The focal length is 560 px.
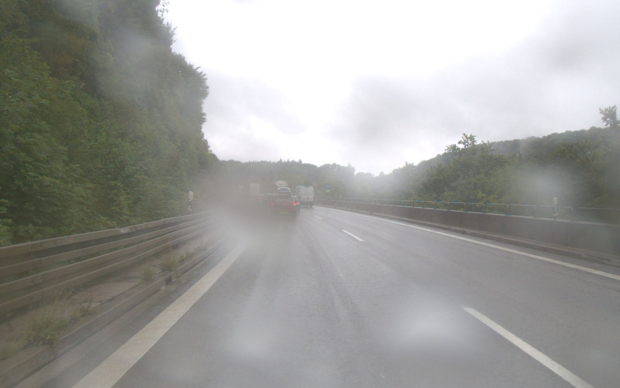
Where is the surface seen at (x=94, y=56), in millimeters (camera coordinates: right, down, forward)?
(-9121, -5562, 24100)

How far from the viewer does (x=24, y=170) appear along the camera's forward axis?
8889 mm

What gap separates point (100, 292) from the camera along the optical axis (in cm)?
806

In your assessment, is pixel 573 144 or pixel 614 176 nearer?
pixel 614 176

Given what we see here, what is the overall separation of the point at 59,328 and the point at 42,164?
465 centimetres

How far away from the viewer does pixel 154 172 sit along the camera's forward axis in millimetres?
18734

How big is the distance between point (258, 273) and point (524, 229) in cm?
1195

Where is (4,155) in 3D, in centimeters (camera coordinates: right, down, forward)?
(-466, -56, 869)

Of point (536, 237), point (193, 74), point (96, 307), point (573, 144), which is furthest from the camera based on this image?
point (193, 74)

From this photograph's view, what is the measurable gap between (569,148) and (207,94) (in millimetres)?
50464

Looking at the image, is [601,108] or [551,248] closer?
[551,248]

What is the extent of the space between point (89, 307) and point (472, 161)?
162 ft

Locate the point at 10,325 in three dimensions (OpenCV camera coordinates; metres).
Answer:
(-2.96, 1.23, 5.63)

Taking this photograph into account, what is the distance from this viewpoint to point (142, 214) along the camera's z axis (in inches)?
525

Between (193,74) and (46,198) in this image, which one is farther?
(193,74)

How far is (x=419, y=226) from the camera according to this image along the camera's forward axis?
94.1ft

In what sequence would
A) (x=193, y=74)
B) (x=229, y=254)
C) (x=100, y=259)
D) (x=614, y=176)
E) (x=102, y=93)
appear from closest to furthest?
(x=100, y=259) → (x=229, y=254) → (x=102, y=93) → (x=614, y=176) → (x=193, y=74)

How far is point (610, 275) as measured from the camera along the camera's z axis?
37.3 feet

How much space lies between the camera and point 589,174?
32.0 m

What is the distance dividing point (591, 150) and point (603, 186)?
5121 mm

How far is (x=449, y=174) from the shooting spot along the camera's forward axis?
51741 mm

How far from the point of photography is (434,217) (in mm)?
31337

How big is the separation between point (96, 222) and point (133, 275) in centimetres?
189
